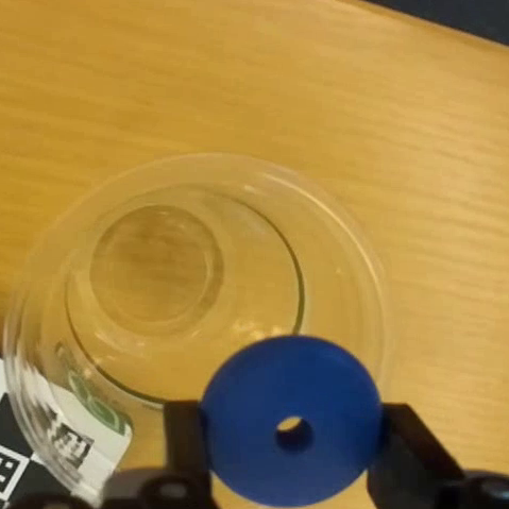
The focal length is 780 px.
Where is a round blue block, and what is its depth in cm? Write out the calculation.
Pixel: (289, 399)
Endpoints: (282, 337), (304, 505)
Size in pixels = sqrt((304 - 282)^2 + (505 - 337)^2) = 169 px
Actual size ≈ 3.6 cm
Depth = focal length * actual size / size in pixels = 780 * 3.6 / 169 = 16.6 cm
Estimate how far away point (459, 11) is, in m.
1.21
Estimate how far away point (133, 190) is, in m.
0.27
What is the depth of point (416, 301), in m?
0.30
